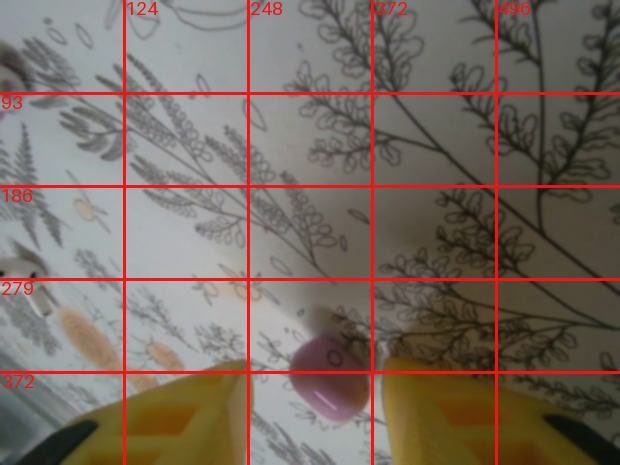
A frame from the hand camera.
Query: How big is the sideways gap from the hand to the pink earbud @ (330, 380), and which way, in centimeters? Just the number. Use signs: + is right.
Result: 0.3
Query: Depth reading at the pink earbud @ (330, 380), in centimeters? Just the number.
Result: 9.2
